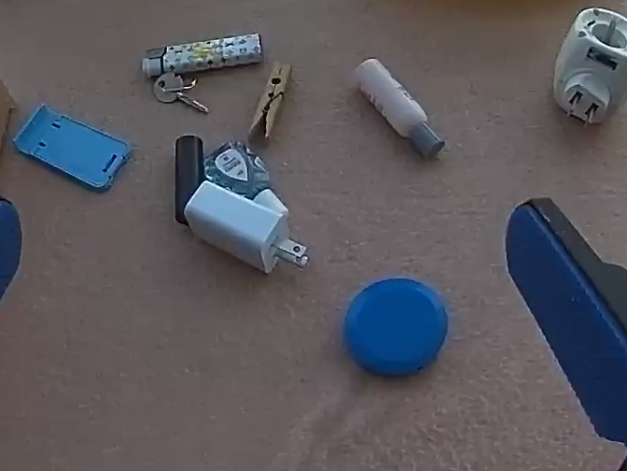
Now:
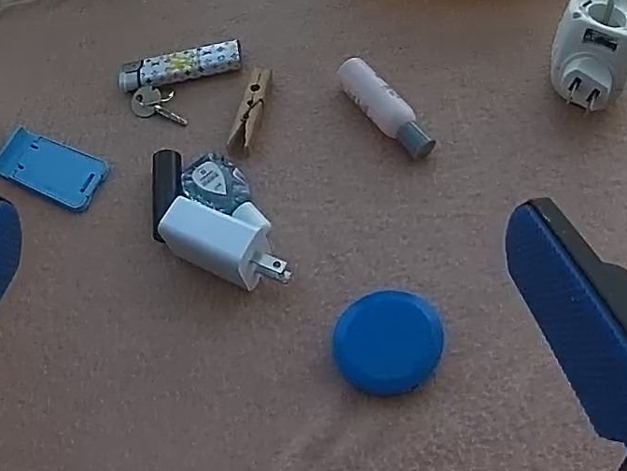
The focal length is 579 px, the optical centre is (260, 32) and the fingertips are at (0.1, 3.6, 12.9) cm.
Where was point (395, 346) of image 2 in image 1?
[403, 330]
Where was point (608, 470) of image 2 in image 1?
[598, 459]
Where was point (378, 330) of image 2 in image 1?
[387, 315]
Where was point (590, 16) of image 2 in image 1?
[593, 35]
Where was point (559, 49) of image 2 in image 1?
[563, 64]
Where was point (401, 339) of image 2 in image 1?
[408, 324]
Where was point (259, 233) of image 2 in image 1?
[281, 219]
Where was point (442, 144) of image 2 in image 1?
[451, 145]
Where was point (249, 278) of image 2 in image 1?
[268, 261]
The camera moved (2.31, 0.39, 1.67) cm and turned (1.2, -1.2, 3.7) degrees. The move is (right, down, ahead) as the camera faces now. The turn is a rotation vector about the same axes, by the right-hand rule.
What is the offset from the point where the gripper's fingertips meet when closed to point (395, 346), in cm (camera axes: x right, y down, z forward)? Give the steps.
Same point in image 1: (403, 330)
Lens distortion: too large to triangulate
Depth ≈ 21.8 cm
Right of the camera ≈ 5.8 cm
Down from the camera ≈ 13.5 cm
Offset = (right, down, depth) - fingertips = (5.8, 13.5, 21.8) - (0.1, 3.6, 12.9) = (5.7, 9.9, 8.9) cm
Would the fingertips close on that exact spot? no
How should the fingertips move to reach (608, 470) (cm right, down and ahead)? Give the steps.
Same point in image 1: (598, 459)
Lens distortion: too large to triangulate
Depth ≈ 15.8 cm
Right of the camera ≈ 14.9 cm
Down from the camera ≈ 18.7 cm
Offset = (right, down, depth) - fingertips = (14.9, 18.7, 15.8) - (0.1, 3.6, 12.9) = (14.8, 15.1, 2.9) cm
Would the fingertips close on that exact spot? no
